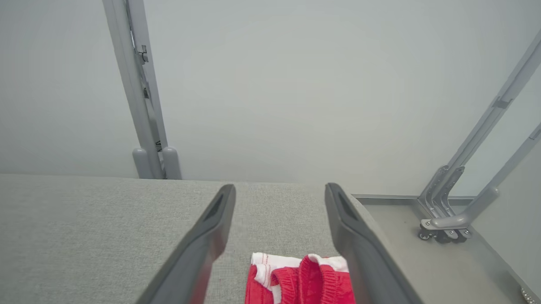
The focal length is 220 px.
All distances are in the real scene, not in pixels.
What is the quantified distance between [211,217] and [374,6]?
0.57 m

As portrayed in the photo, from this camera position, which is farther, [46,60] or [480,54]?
[480,54]

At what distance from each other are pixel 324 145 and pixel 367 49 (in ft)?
0.91

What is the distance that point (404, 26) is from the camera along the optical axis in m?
0.49

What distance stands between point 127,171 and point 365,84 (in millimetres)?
710

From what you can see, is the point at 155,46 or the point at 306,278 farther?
the point at 155,46

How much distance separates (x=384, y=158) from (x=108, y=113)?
79.7 centimetres

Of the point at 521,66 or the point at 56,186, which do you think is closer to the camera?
the point at 56,186

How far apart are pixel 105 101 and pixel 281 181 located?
52.9 centimetres

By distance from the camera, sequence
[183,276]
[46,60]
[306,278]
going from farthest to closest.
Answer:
1. [46,60]
2. [306,278]
3. [183,276]

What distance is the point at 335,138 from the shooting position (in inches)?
25.80

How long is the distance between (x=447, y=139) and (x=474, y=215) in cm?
25.2

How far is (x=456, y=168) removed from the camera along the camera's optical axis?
0.71 meters

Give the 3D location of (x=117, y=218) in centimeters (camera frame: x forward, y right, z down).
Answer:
(27.9, -19.3, 8.4)

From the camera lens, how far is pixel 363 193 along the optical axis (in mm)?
801

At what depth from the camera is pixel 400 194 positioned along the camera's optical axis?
0.82 meters

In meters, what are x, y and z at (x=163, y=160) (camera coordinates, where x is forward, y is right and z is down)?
(0.659, -0.314, 0.026)

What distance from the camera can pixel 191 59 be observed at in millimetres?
514

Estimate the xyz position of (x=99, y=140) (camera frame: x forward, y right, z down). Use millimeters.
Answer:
(596, -458, -30)

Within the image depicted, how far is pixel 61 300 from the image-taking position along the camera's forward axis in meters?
0.19

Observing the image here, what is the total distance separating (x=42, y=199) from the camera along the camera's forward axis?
287mm

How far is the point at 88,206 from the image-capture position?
0.29m

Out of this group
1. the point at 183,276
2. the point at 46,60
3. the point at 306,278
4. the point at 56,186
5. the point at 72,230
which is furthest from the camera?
the point at 46,60
